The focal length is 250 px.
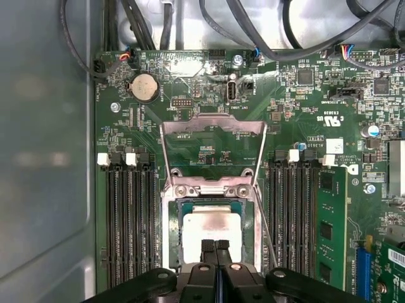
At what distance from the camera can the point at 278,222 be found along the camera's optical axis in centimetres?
19.0

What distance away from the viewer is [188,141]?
193mm

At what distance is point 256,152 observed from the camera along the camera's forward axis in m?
0.19

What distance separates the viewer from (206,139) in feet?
0.63

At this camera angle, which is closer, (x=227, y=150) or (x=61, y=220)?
(x=61, y=220)

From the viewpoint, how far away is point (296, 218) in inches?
7.44

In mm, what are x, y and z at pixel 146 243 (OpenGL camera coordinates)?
(-42, -68, -192)

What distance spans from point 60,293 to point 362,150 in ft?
0.76

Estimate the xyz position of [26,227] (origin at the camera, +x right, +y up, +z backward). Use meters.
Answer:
(-0.087, -0.036, -0.124)

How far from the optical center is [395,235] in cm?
16.1

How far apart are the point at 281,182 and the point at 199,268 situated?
103 millimetres

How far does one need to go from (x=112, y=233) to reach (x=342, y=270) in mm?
162

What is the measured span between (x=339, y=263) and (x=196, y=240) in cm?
9.5

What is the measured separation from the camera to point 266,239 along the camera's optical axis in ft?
0.63

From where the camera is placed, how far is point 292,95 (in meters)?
0.19

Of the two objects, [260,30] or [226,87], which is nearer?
[226,87]

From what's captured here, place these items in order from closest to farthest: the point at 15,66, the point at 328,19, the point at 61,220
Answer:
the point at 15,66 → the point at 61,220 → the point at 328,19

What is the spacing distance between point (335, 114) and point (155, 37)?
0.516ft

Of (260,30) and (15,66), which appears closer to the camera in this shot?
(15,66)

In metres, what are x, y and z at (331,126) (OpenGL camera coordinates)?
(0.100, 0.021, -0.191)

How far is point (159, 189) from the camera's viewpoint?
19.3cm

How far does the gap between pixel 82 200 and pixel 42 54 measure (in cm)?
10.0

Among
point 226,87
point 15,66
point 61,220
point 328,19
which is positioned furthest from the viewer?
point 328,19
